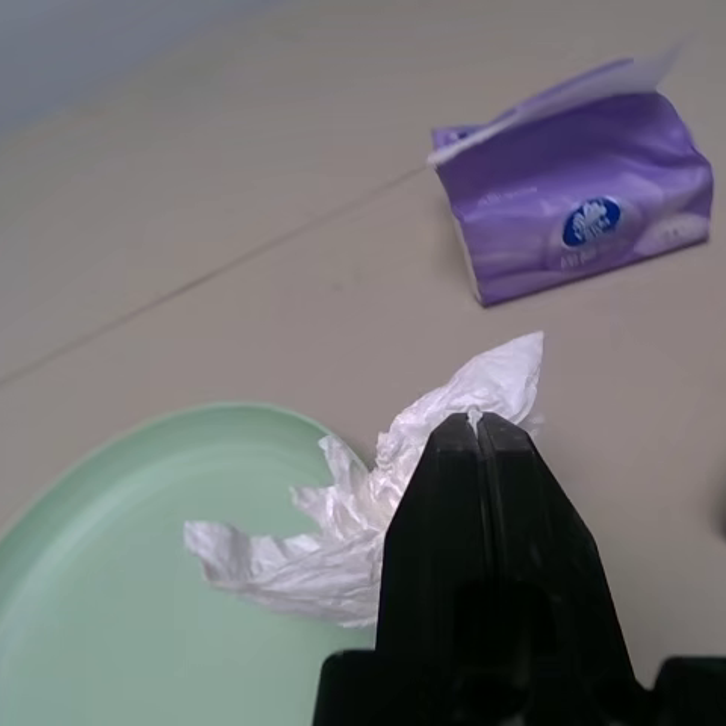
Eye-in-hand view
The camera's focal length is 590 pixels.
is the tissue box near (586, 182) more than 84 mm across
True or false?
true
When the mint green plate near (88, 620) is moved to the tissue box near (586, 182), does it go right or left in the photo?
right
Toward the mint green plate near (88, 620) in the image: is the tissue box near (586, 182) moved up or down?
down
